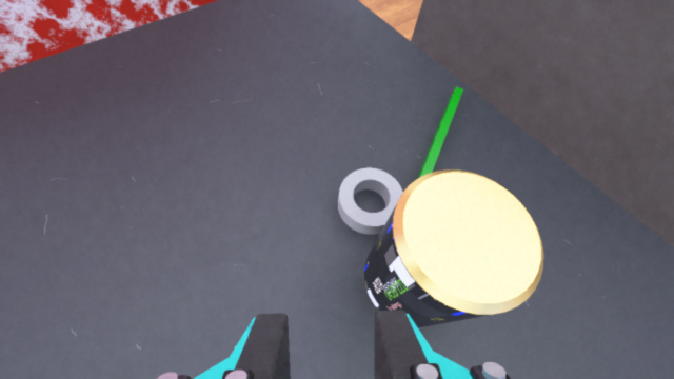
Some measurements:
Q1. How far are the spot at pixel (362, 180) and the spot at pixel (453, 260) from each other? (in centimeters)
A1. 13.3cm

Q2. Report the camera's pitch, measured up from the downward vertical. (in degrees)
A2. 28°

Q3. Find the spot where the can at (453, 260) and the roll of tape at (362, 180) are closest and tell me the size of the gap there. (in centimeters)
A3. 0.6cm

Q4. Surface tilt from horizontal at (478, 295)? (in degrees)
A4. 0°

